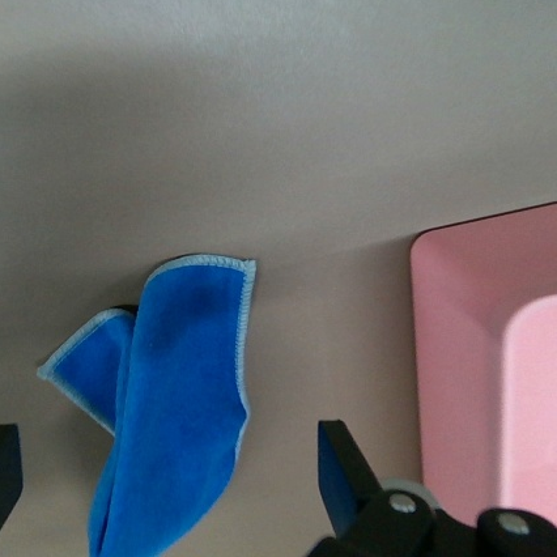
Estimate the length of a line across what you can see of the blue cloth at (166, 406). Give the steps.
Actual span ≈ 10.5 cm
Opposite edges: (76, 403), (249, 409)
Apparent span = √((249 - 76)² + (409 - 403)²) = 173 px
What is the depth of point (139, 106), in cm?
25.2
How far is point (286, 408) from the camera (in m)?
0.322
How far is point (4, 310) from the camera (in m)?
0.285
